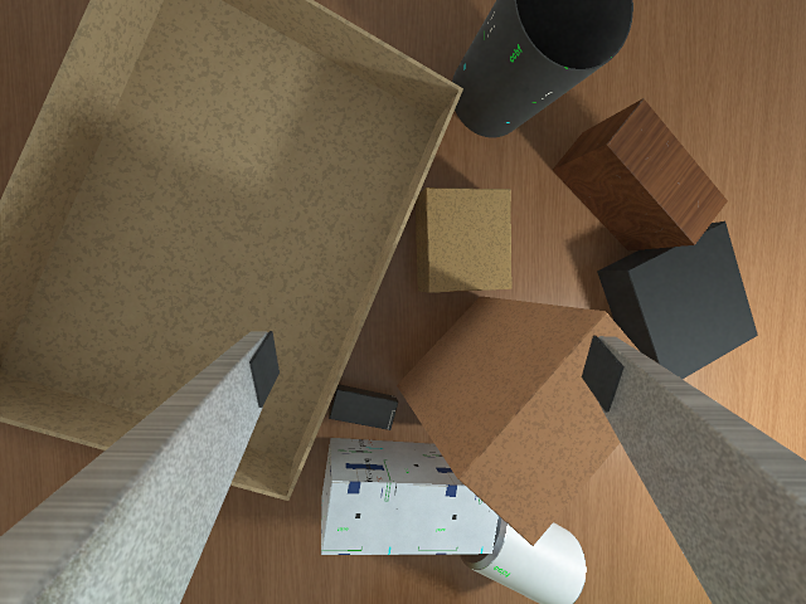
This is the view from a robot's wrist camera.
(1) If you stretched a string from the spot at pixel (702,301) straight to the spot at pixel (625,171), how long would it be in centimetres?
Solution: approximately 18 centimetres
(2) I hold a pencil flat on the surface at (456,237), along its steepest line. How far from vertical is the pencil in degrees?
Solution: approximately 90 deg
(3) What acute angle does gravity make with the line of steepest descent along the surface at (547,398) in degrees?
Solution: approximately 90 deg
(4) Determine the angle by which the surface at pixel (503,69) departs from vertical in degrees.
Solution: approximately 1 deg
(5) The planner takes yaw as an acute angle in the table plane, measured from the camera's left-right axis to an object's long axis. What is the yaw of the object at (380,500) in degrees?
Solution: approximately 9 deg
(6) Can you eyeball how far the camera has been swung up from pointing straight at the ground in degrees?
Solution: approximately 12 deg
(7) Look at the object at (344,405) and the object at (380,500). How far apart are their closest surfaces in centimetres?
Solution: approximately 2 centimetres
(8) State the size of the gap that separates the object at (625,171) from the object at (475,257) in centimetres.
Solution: approximately 8 centimetres
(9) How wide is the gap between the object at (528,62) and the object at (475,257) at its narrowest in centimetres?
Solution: approximately 6 centimetres
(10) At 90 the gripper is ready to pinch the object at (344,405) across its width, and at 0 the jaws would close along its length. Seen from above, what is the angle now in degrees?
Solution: approximately 15 deg
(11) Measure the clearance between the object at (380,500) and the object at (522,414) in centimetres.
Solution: approximately 2 centimetres
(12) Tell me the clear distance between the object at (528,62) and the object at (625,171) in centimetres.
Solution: approximately 6 centimetres
